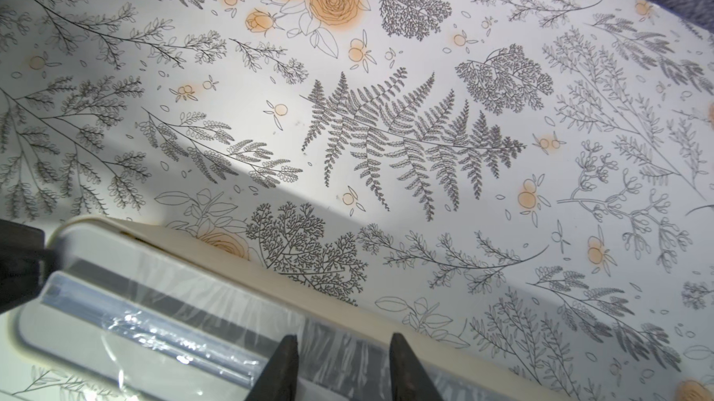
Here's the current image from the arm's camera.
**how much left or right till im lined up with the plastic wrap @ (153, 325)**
It's 6.9 cm left.

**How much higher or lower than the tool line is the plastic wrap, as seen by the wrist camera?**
Looks like 0.5 cm up.

